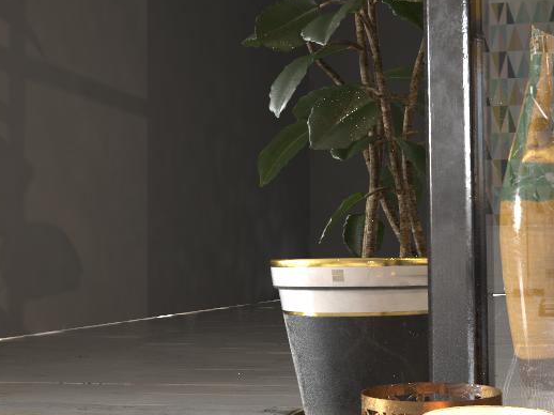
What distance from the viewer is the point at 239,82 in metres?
6.65

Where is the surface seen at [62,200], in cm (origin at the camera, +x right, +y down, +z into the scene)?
(-95, -3, 438)

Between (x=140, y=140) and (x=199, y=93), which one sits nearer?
(x=140, y=140)

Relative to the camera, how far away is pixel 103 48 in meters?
4.79

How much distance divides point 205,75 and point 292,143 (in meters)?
4.40

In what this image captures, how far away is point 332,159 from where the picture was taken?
27.2ft

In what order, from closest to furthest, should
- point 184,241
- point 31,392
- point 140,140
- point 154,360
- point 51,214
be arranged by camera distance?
point 31,392, point 154,360, point 51,214, point 140,140, point 184,241

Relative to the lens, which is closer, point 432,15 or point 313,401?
point 432,15

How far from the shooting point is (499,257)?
97cm

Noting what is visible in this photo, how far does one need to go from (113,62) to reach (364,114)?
141 inches

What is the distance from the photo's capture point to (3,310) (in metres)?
3.93

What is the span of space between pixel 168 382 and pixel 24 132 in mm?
2060

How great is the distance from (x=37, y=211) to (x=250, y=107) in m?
2.91

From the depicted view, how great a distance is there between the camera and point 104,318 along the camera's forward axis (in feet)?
15.5

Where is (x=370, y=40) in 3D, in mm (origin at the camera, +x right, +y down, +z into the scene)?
(157, -280, 1579)

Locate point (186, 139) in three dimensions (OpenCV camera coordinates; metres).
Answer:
(-0.53, -0.41, 5.75)

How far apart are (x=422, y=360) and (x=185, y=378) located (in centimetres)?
108

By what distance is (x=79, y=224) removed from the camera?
14.8 feet

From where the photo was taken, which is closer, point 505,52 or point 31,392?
point 505,52

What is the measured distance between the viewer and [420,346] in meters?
1.47

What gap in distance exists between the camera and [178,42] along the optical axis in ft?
18.6

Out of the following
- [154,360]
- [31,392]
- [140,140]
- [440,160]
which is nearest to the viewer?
[440,160]

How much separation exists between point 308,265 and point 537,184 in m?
0.61
